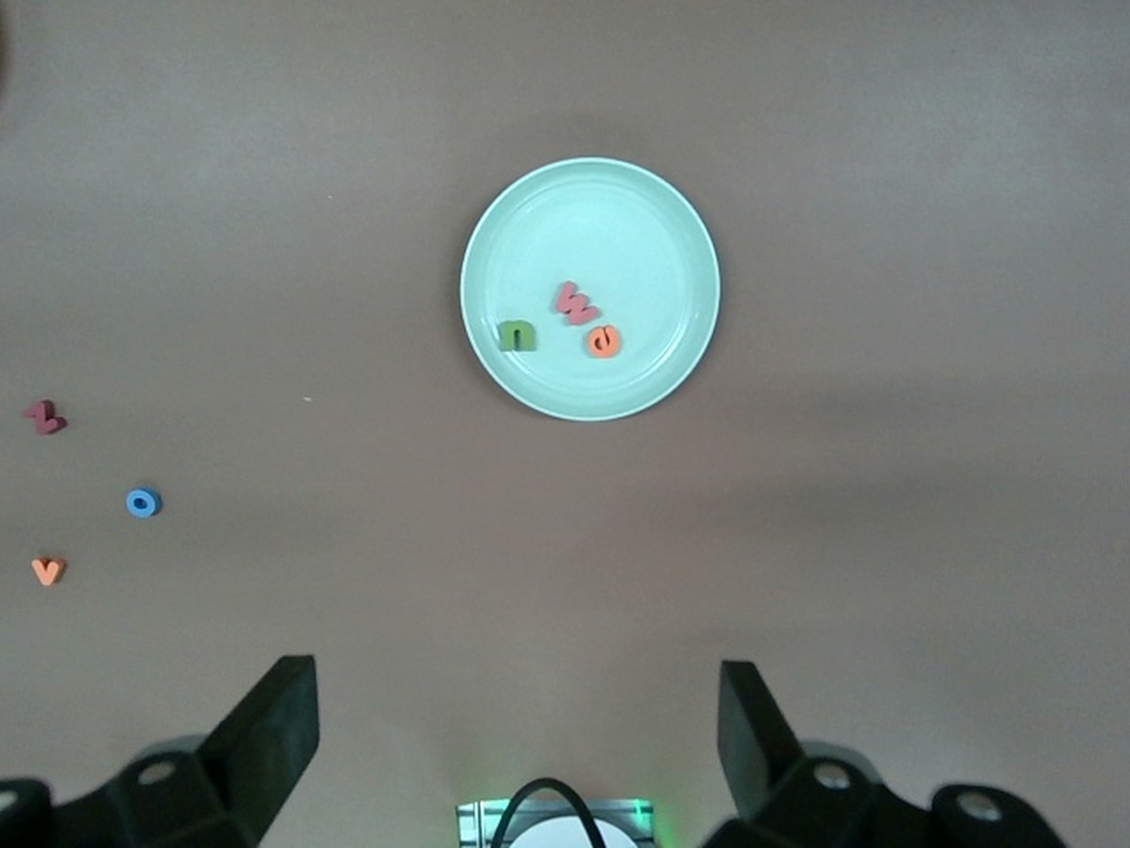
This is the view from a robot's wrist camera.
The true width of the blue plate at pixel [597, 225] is 0.197 m.
